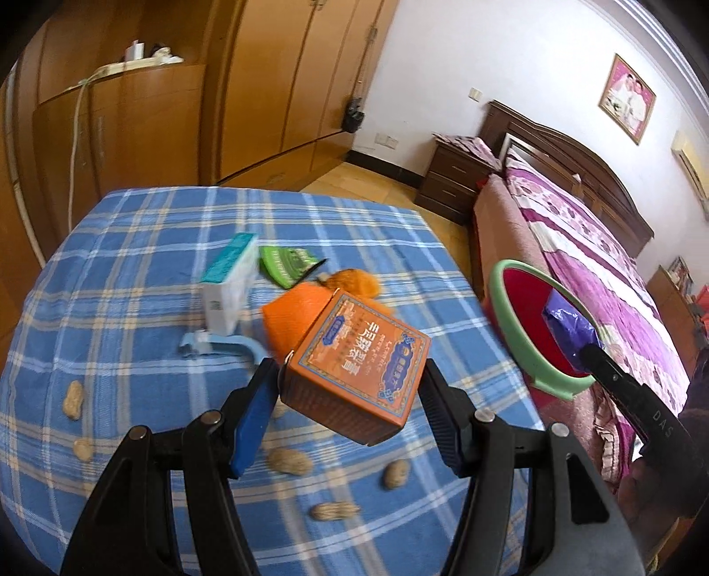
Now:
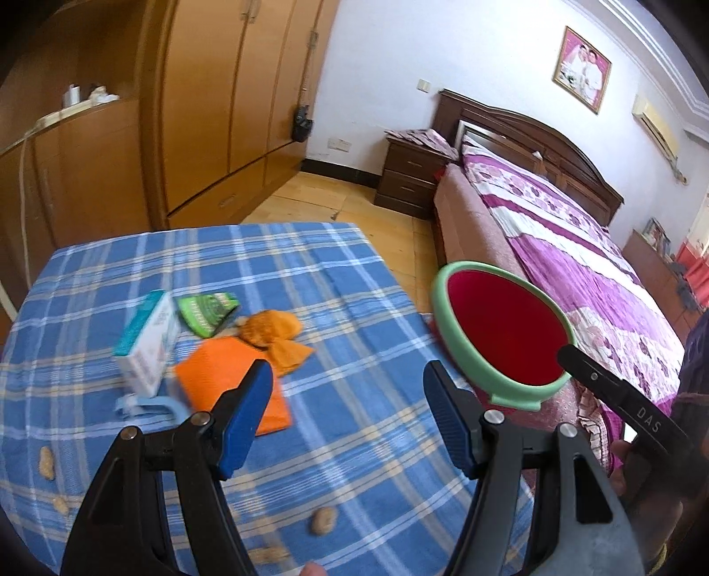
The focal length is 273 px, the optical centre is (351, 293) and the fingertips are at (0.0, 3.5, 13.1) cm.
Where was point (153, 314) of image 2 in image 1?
[245, 252]
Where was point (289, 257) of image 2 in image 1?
[362, 230]
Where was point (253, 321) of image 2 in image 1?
[340, 276]
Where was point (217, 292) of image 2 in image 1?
[296, 248]
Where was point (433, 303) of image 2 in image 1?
[490, 291]
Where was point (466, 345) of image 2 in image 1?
[519, 330]
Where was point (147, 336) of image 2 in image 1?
[238, 270]
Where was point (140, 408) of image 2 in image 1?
[209, 346]
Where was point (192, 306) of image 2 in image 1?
[274, 256]
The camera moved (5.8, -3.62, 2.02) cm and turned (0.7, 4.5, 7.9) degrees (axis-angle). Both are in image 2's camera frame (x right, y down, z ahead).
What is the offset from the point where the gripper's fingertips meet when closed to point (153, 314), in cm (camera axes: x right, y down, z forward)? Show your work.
Match in image 1: (245, 252)
Lens distortion: too large to triangulate
Estimated depth ≈ 18.4 cm
Right of the camera ≈ -16.4 cm
Down from the camera ≈ 1.8 cm
Offset = (right, down, depth) - fingertips = (-16.4, 1.8, 18.4) - (0.0, 3.5, 13.1) = (-16.4, -1.7, 5.3) cm
Would the fingertips close on that exact spot? no
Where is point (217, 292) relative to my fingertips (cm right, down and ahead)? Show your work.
Match in image 1: (296, 248)
Lens distortion: too large to triangulate
Estimated depth ≈ 28.9 cm
Right of the camera ≈ -15.5 cm
Down from the camera ≈ -0.1 cm
Offset = (right, down, depth) - fingertips = (-15.5, -0.1, 28.9) - (0.0, 3.5, 13.1) = (-15.5, -3.6, 15.8) cm
Would the fingertips close on that exact spot? no
